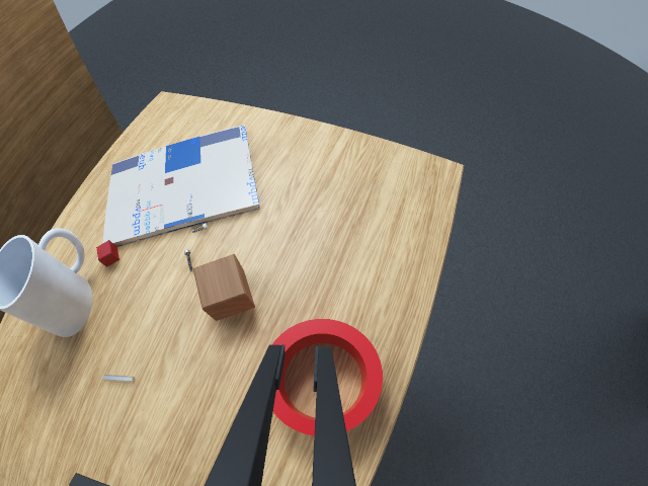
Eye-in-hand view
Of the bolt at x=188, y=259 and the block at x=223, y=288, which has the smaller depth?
the block

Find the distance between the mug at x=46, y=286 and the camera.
26.4 centimetres

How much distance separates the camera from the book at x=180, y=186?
40.7 centimetres

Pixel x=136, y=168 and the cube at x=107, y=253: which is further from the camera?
pixel x=136, y=168

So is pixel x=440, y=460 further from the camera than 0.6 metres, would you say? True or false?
true

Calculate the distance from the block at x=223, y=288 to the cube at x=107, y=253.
17.7 centimetres

